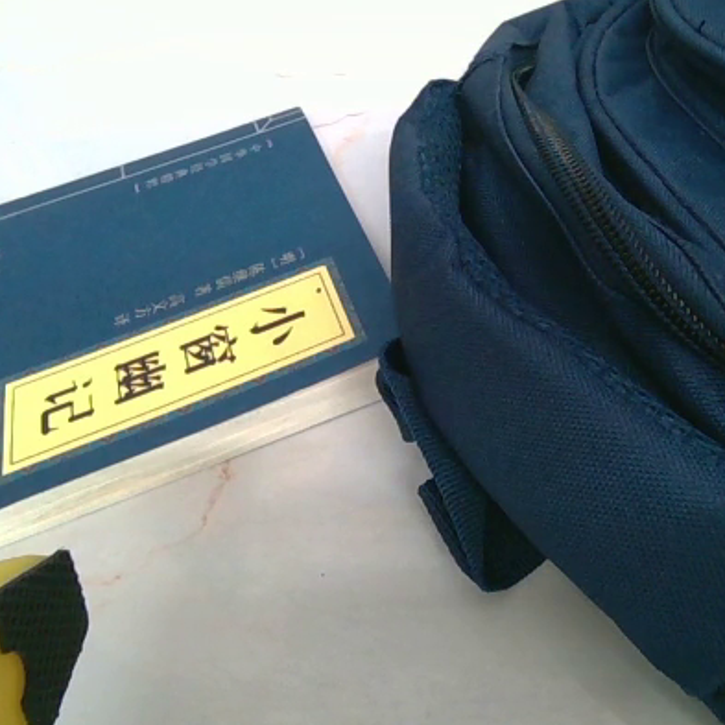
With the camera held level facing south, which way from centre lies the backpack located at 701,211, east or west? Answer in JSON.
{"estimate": "west"}
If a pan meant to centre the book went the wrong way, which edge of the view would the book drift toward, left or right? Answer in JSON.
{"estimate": "left"}
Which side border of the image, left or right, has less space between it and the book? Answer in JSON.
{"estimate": "left"}
